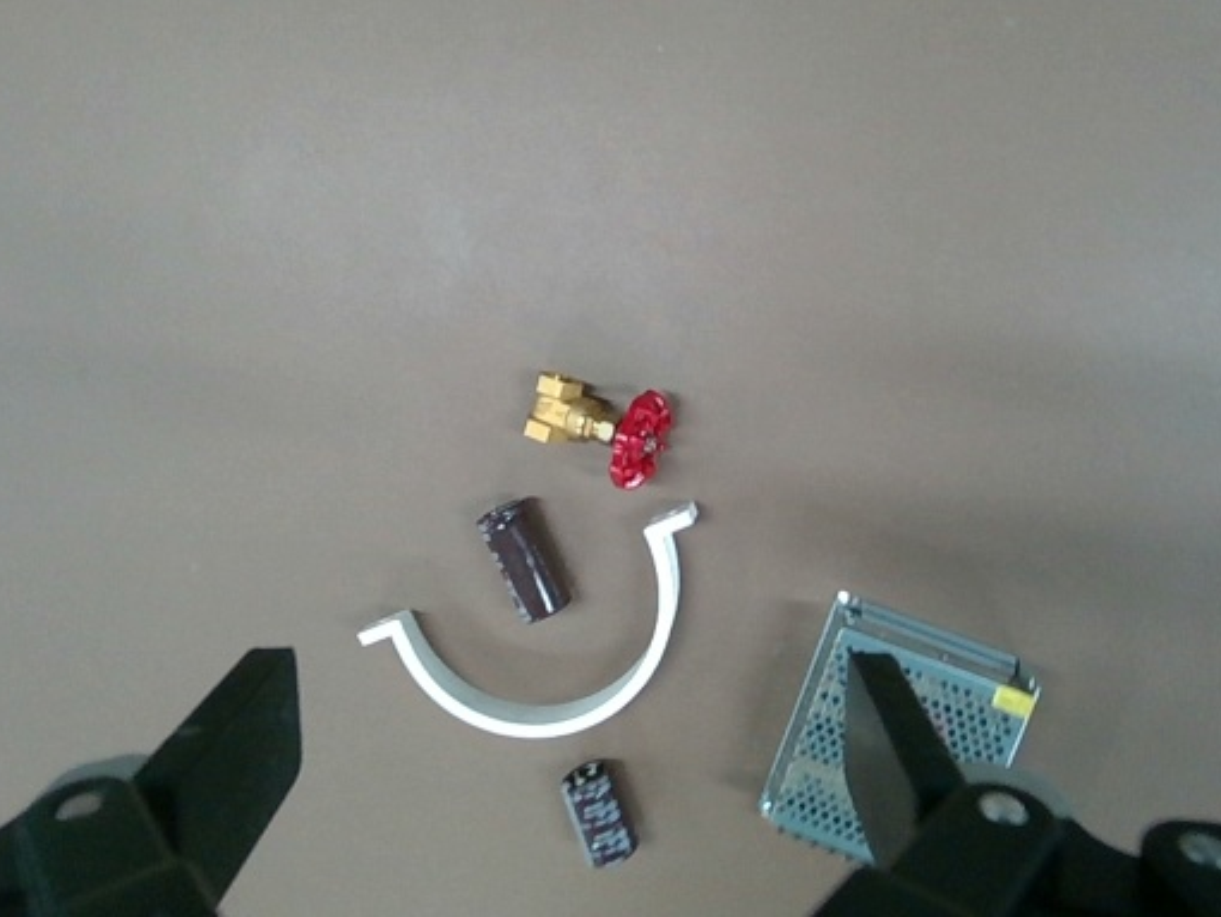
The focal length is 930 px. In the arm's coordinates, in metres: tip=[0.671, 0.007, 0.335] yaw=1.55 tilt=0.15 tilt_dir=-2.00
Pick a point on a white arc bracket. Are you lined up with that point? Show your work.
White arc bracket: at (513, 719)
Going straight down, the gripper lands at: (700, 449)
Offset right in the picture ≈ -0.104 m
Offset up in the picture ≈ -0.146 m
Picture right, in the arm's axes = (cos(yaw), sin(yaw)) = (cos(1.55), sin(1.55)) = (0.021, 1.000)
Picture up, in the arm's axes = (-sin(yaw), cos(yaw)) = (-1.000, 0.021)
Move = offset right × picture right + offset up × picture up = -0.104 × (0.021, 1.000) + (-0.146) × (-1.000, 0.021) = (0.144, -0.107) m
Target = tip + move = (0.671, 0.007) + (0.144, -0.107) = (0.815, -0.100) m
Length of the move = √(0.144² + (-0.107)²) = 0.179 m
Lined up (within 0.02 m)? 0.179 ≥ 0.02, so no
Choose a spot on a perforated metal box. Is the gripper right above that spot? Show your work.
Perforated metal box: at (975, 690)
Going straight down, the gripper lands at: (700, 449)
Offset right in the picture ≈ 0.134 m
Offset up in the picture ≈ -0.113 m
Picture right, in the arm's axes = (cos(yaw), sin(yaw)) = (cos(1.55), sin(1.55)) = (0.021, 1.000)
Picture up, in the arm's axes = (-sin(yaw), cos(yaw)) = (-1.000, 0.021)
Move = offset right × picture right + offset up × picture up = 0.134 × (0.021, 1.000) + (-0.113) × (-1.000, 0.021) = (0.116, 0.132) m
Target = tip + move = (0.671, 0.007) + (0.116, 0.132) = (0.787, 0.139) m
Length of the move = √(0.116² + 0.132²) = 0.176 m
Lined up (within 0.02 m)? 0.176 ≥ 0.02, so no
